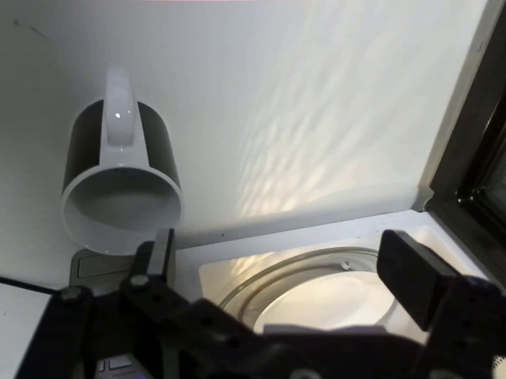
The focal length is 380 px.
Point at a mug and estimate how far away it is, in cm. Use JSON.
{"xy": [122, 193], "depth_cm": 32.4}
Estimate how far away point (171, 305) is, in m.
0.10
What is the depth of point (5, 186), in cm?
35.3
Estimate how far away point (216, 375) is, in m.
0.08
